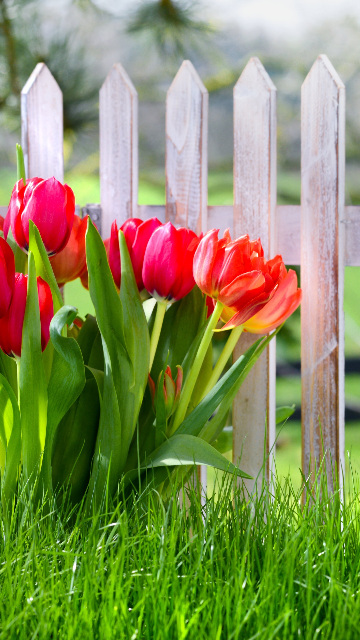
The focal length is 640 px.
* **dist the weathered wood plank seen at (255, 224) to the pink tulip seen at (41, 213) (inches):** 15.0
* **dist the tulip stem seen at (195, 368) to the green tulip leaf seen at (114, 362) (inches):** 3.5
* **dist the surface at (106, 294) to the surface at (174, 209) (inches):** 14.0
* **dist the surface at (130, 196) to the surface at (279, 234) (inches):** 8.7
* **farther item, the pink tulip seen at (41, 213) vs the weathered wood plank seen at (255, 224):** weathered wood plank
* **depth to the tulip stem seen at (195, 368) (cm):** 64.8
